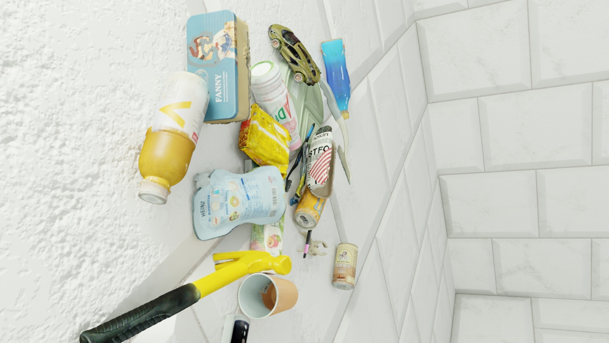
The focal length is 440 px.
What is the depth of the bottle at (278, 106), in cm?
88.5
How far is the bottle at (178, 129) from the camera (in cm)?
60.0
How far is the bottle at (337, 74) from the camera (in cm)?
120.4
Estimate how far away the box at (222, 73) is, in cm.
69.0
